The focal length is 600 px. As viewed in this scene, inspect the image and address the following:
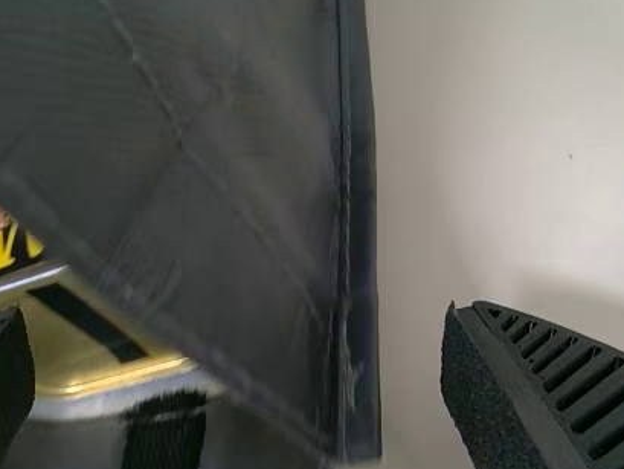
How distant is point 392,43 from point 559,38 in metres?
0.053

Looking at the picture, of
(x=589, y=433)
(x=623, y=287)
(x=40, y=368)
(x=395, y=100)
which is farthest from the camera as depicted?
(x=395, y=100)

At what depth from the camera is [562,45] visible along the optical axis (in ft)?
0.625

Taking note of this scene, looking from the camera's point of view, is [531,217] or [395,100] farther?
[395,100]

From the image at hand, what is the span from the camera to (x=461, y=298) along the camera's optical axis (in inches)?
6.26

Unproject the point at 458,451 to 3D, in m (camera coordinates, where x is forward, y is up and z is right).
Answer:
(0.140, -0.051, 0.035)

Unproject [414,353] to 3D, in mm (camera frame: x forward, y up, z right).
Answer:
(156, -31, 26)

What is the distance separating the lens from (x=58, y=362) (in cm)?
17.3

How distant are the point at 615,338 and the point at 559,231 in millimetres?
32

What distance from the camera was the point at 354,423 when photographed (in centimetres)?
10.9

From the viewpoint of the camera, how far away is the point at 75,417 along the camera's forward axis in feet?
0.580

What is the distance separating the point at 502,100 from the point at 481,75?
0.49 inches

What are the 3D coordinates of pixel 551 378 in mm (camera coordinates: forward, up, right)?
(89, -21, 36)

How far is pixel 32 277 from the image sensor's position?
0.141 metres

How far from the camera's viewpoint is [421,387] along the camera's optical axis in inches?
5.92

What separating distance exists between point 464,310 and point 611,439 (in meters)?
0.038

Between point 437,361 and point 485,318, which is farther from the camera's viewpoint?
point 437,361

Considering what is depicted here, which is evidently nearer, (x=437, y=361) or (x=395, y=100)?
(x=437, y=361)

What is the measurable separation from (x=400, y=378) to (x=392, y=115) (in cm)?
8.8

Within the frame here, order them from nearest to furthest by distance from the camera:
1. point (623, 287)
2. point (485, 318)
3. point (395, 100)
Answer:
point (485, 318), point (623, 287), point (395, 100)

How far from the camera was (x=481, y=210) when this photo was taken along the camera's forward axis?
17.1cm

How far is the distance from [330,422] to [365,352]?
0.055 ft

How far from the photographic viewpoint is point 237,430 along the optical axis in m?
0.157
